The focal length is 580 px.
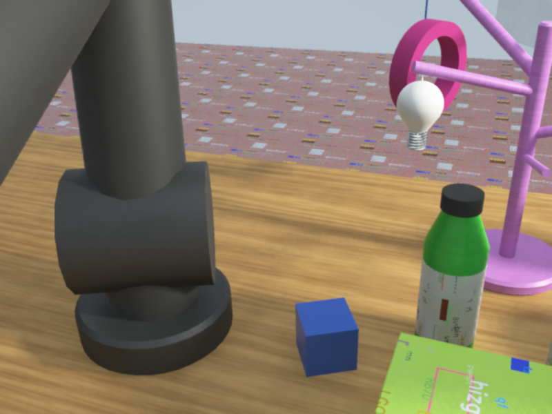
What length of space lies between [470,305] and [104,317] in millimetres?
291

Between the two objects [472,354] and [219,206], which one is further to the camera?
[219,206]

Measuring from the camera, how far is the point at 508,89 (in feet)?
1.624

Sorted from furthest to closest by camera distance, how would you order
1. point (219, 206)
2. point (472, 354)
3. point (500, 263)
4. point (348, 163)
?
1. point (348, 163)
2. point (219, 206)
3. point (500, 263)
4. point (472, 354)

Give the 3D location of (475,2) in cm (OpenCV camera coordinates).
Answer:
(18.8, -19.2, 54.7)

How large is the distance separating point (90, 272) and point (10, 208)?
36.1cm

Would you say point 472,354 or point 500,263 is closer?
point 472,354

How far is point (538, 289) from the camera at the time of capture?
537mm

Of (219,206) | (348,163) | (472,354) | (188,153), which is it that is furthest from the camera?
(348,163)

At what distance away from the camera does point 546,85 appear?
49.4 centimetres

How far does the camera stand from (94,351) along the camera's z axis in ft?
1.529

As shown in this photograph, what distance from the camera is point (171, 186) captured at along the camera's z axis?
435mm

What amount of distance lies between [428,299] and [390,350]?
62 mm

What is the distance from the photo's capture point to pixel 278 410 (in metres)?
0.429

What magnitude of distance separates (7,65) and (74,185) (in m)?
0.193

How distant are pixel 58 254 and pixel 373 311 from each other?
27.5 centimetres

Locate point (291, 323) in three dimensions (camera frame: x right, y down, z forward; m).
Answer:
(0.014, 0.104, 0.516)

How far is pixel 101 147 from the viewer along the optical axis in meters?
0.420

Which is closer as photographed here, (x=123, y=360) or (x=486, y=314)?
(x=123, y=360)

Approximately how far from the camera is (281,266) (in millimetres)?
598

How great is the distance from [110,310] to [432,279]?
26.3cm

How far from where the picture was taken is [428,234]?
44.2 cm

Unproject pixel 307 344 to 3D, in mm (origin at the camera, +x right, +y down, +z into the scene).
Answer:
(24, 105, 443)
